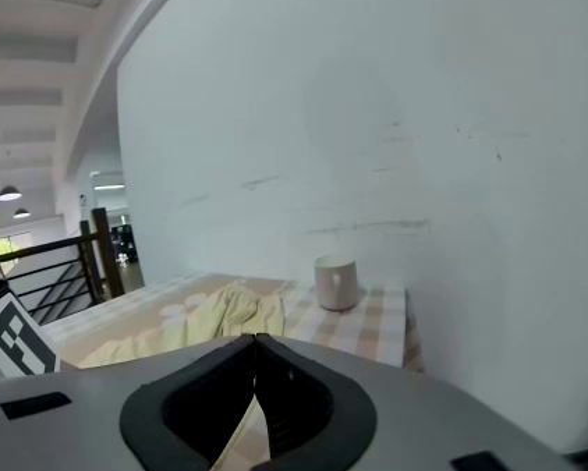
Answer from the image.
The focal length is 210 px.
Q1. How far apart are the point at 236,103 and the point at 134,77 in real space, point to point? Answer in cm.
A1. 88.1cm

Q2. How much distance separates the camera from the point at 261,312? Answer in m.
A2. 0.425m

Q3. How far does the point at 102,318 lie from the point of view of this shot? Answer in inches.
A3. 15.7in

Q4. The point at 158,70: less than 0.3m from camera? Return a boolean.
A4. false

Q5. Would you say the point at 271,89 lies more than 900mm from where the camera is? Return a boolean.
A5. false

